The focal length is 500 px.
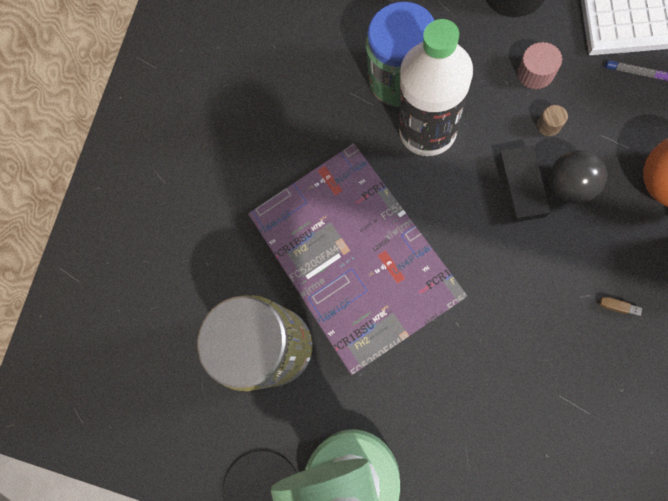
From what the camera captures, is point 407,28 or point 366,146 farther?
point 366,146

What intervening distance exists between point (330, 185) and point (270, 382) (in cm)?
24.4

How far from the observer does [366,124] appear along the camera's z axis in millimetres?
609

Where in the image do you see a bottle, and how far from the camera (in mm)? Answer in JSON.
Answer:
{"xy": [433, 89], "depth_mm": 461}

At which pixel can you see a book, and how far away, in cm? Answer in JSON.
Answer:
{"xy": [356, 258], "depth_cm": 55.7}

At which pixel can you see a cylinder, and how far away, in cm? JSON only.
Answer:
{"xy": [552, 120], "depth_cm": 55.5}

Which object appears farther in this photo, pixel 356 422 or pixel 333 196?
pixel 333 196

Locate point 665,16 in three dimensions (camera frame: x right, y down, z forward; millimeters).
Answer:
(388, -274, 579)

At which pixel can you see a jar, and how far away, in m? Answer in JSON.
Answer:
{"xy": [253, 343], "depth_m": 0.432}

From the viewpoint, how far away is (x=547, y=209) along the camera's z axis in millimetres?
540

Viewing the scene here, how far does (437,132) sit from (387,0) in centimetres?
23.3

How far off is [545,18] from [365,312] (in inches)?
16.80

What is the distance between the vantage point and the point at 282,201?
22.94 inches

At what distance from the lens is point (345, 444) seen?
1.625 feet

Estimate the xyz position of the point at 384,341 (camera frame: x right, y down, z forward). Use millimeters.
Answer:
(54, 98, 532)

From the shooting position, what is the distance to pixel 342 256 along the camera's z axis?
0.559 m

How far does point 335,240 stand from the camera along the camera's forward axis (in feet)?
1.852

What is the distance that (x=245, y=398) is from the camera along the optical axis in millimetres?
552

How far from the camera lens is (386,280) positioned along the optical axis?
1.795ft

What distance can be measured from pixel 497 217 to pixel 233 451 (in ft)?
1.287
